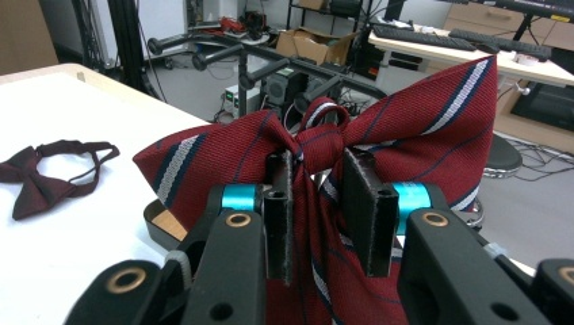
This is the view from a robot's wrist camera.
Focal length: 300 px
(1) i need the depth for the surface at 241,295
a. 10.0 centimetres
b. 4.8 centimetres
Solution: b
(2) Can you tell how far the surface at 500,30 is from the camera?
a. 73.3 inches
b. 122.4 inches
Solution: a
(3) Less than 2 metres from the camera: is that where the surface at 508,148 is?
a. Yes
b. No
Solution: a
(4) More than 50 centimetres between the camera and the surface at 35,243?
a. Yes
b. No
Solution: b
